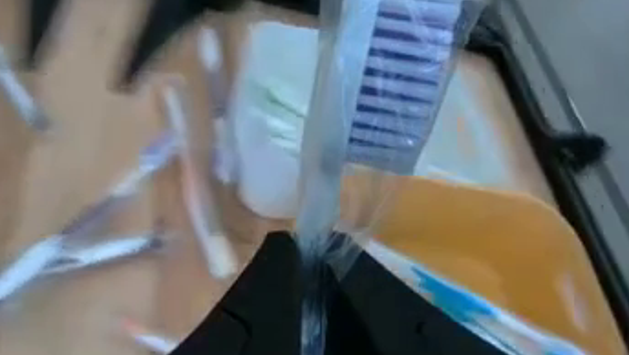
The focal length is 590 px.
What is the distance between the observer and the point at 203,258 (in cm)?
41.2

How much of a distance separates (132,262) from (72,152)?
0.316 feet

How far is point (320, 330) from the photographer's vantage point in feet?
0.303

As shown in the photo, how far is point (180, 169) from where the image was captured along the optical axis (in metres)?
0.446

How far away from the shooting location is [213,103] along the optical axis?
0.499m

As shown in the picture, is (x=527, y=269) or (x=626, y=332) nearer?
(x=527, y=269)

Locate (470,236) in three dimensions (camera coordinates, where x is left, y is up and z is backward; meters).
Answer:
(-0.123, -0.047, -0.490)

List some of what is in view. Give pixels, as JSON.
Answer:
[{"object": "wrapped toothbrush", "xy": [372, 83]}]

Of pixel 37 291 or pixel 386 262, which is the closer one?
pixel 37 291

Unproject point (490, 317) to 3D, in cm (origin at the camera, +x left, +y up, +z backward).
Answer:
(-11.3, -9.0, -40.0)

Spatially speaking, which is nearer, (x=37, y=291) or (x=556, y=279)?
(x=37, y=291)

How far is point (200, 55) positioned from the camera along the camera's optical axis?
0.527m

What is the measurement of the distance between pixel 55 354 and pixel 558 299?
13.94 inches

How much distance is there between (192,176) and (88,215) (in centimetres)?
8.8

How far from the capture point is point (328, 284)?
0.089m

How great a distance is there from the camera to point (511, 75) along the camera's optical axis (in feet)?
2.305

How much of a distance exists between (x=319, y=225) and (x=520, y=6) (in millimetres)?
3066

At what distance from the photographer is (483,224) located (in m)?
0.481
